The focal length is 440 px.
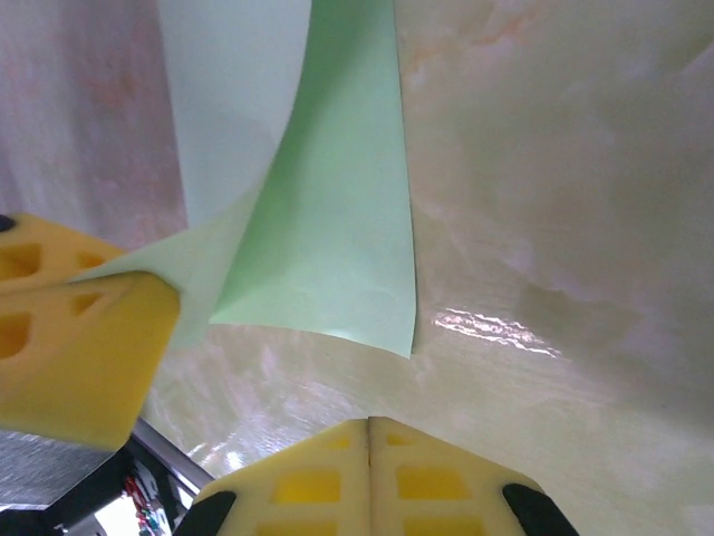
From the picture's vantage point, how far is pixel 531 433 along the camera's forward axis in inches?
4.49

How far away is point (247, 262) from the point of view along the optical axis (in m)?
0.182

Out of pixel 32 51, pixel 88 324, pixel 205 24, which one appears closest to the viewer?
pixel 88 324

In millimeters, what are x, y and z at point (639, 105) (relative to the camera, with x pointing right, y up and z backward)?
(51, 30, -79)

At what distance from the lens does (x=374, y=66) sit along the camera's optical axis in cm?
11.3

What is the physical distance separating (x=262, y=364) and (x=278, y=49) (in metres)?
0.130

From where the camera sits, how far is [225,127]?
0.165 meters

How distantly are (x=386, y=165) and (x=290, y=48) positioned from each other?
4.9cm

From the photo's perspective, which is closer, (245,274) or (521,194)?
(521,194)

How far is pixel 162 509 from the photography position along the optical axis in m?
0.366

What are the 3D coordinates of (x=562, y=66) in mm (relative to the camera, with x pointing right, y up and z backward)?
(40, 40, -85)

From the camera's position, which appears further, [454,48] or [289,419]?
[289,419]

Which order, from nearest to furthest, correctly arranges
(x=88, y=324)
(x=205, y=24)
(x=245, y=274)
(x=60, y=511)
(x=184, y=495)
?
1. (x=88, y=324)
2. (x=205, y=24)
3. (x=245, y=274)
4. (x=184, y=495)
5. (x=60, y=511)

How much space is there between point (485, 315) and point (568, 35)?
65mm

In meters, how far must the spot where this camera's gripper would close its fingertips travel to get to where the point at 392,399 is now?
0.055

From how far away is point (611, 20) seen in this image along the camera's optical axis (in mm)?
78

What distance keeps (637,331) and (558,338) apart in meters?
0.017

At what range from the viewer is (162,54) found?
0.179 m

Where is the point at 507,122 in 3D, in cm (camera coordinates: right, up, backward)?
(3.2, 3.2, -9.5)

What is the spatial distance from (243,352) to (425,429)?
10.2 centimetres

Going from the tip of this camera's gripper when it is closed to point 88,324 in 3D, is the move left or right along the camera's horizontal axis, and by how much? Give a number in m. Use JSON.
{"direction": "left", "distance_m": 0.055}

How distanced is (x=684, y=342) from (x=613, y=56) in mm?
57

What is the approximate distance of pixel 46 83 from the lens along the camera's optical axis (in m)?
0.283

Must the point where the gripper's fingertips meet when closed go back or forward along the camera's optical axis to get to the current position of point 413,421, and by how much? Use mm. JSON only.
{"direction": "forward", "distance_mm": 50}

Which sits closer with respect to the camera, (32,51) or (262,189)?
(262,189)

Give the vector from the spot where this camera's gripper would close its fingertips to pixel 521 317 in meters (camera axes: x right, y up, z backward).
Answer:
(0.038, 0.024, -0.014)

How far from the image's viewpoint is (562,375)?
10.3 cm
